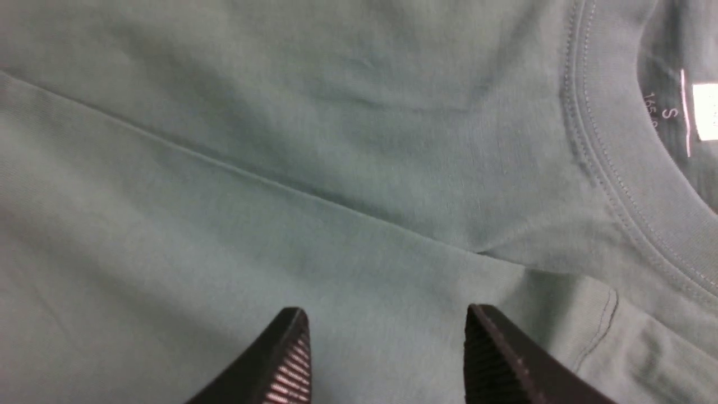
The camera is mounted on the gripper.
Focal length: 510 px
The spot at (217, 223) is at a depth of 19.5 cm.
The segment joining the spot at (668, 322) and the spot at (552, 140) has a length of 8.1 cm.
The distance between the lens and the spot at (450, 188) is 19.3 cm.
